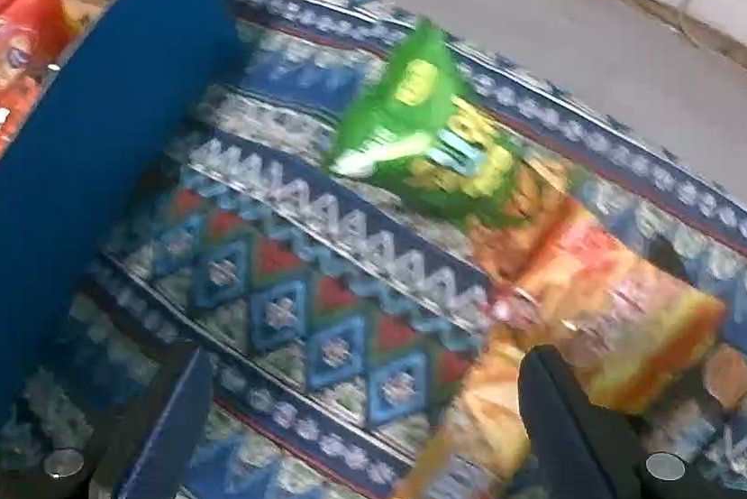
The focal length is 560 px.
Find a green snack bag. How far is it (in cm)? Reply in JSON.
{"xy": [414, 133], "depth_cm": 22.4}
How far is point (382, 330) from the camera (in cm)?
27.5
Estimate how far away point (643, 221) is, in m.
0.28
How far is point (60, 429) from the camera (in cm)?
26.1
